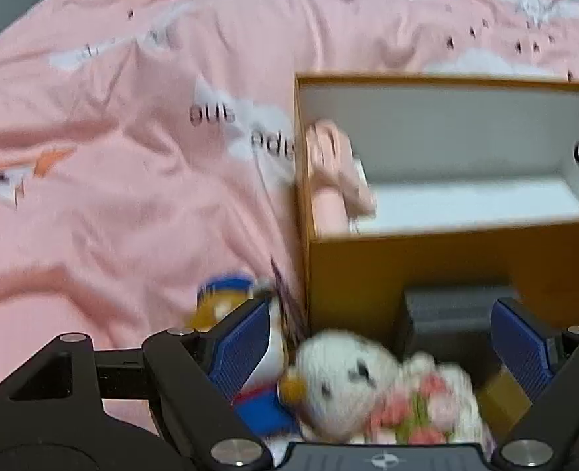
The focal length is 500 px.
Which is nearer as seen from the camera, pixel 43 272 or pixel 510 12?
pixel 43 272

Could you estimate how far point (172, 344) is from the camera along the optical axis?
0.100m

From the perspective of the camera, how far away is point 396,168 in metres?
0.484

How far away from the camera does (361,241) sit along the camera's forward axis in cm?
26.5

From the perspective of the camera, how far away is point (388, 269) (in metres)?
0.279

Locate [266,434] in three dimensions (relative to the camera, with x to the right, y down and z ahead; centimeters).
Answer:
(-1.4, 9.9, 23.5)

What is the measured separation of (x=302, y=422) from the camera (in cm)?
26.6

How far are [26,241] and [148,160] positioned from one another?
0.202 metres

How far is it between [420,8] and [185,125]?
372mm

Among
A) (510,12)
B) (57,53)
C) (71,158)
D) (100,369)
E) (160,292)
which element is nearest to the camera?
(100,369)

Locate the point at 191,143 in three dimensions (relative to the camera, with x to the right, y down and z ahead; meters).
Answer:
(-0.097, -0.087, 0.473)

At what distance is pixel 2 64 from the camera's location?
1.811ft

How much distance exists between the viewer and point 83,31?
657mm

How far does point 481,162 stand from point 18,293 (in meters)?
0.435

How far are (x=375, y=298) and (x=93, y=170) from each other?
27.6 cm

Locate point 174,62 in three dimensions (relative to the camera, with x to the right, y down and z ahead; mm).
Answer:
(-121, -169, 469)

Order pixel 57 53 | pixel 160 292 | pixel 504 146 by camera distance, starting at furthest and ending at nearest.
1. pixel 57 53
2. pixel 504 146
3. pixel 160 292

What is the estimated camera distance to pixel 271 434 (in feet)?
0.776

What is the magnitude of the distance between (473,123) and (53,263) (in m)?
0.389

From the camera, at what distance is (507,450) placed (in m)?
0.059

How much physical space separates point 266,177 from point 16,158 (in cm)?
24.0

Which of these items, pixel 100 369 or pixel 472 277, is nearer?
pixel 100 369

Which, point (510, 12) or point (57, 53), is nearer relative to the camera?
point (57, 53)
